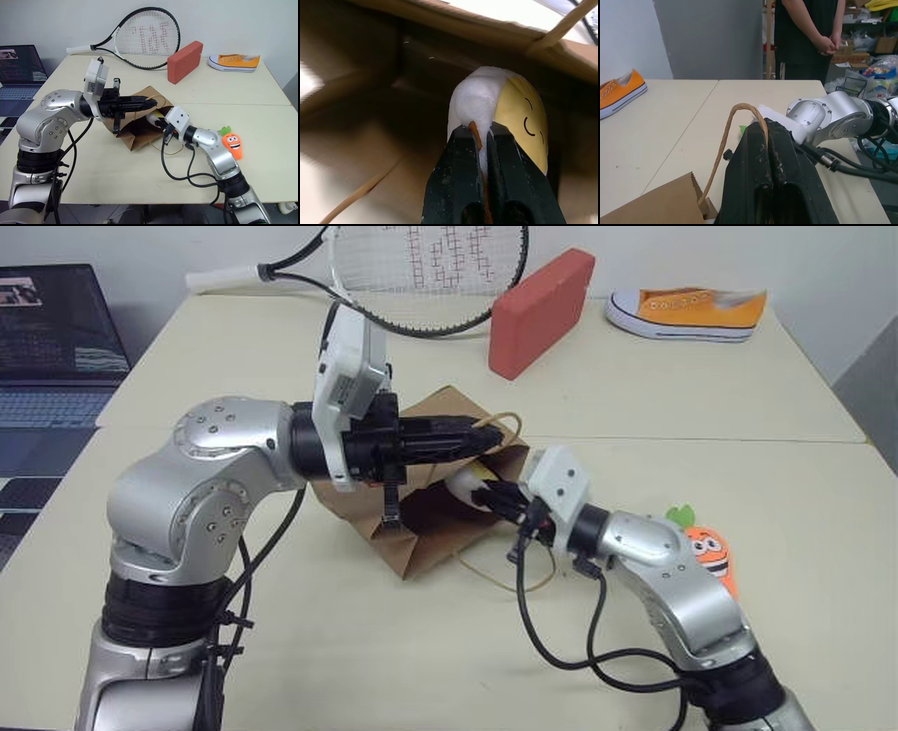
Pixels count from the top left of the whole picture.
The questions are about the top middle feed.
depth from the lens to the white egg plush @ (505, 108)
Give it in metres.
0.102m

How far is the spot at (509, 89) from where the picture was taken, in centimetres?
10.8cm

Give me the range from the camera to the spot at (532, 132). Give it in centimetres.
11.4cm

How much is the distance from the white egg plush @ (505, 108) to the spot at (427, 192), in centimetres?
5.4cm

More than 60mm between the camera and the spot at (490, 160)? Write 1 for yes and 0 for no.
1

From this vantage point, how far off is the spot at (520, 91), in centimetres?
11.6cm

